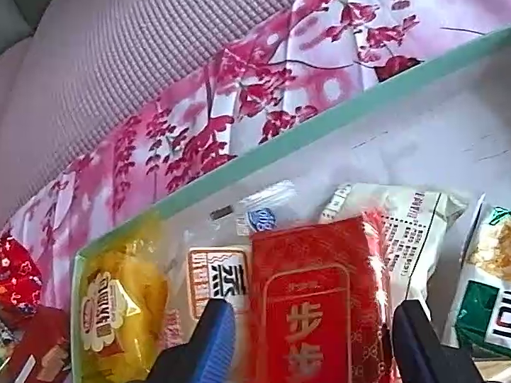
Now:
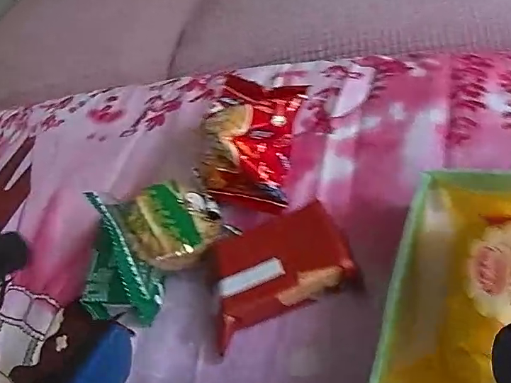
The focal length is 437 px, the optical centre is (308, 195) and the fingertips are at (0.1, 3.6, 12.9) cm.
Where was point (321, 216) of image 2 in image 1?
[43, 315]
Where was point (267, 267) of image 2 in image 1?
[29, 363]
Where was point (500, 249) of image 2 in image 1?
[92, 298]
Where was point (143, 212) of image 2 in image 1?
out of view
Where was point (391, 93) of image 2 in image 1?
[81, 189]
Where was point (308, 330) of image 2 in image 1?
out of view
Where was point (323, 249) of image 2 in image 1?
[48, 337]
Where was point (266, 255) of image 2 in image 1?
[27, 355]
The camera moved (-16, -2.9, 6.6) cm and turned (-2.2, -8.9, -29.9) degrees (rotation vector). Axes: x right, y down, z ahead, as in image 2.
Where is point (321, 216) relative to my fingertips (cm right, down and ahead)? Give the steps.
Same point in image 1: (43, 315)
Lens distortion: too large to triangulate
Depth by eye ≈ 21.0 cm
Right of the camera = (x − centre x) × depth / focal length = (321 − 308) × 21.0 / 437 = 0.6 cm
Down from the camera = (y − centre y) × depth / focal length = (216 − 195) × 21.0 / 437 = 1.0 cm
Offset = (right, down, depth) − fingertips = (0.6, 1.0, 21.0) − (0.1, 3.6, 12.9) = (0.5, -2.6, 8.1) cm
Between the fingers? no
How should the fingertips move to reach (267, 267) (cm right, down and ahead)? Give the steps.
Same point in image 1: (29, 363)
Lens distortion: too large to triangulate
Depth by eye ≈ 19.9 cm
Right of the camera = (x − centre x) × depth / focal length = (267 − 308) × 19.9 / 437 = -1.9 cm
Down from the camera = (y − centre y) × depth / focal length = (267 − 195) × 19.9 / 437 = 3.3 cm
Offset = (right, down, depth) − fingertips = (-1.9, 3.3, 19.9) − (0.1, 3.6, 12.9) = (-2.0, -0.3, 7.0) cm
Between the fingers? no
